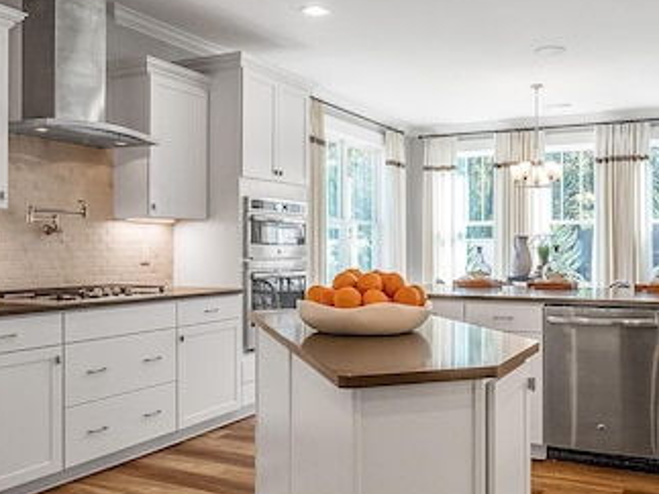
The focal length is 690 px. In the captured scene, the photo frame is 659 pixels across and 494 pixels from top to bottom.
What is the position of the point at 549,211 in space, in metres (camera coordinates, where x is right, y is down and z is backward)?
(2.54, -0.41, -7.66)

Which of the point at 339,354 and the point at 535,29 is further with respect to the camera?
the point at 535,29

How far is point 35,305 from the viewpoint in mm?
3421

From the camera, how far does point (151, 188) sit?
4.49 m

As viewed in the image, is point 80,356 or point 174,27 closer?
point 80,356

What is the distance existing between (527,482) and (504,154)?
6.36 metres

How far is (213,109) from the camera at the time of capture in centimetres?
495

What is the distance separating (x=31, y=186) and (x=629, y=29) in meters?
3.96

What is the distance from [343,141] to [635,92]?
2948mm

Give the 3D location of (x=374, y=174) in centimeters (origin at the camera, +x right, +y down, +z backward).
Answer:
(53, -83, -784)

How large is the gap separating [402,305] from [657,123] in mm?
6189

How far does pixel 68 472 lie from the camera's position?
3.60 meters

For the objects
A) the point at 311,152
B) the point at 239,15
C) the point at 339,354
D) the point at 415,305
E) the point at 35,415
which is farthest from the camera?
the point at 311,152

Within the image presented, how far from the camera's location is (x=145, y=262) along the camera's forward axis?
487cm

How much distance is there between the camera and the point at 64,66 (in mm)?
3881

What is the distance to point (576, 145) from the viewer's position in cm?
757

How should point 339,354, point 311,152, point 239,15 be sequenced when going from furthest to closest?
point 311,152, point 239,15, point 339,354

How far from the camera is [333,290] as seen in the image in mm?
2147

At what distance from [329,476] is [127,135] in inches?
118

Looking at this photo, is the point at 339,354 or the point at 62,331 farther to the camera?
the point at 62,331

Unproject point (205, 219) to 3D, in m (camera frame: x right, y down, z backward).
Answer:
(-0.85, -0.19, -4.91)

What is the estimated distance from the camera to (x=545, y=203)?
7.67 metres

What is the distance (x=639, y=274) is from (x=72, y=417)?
5771mm
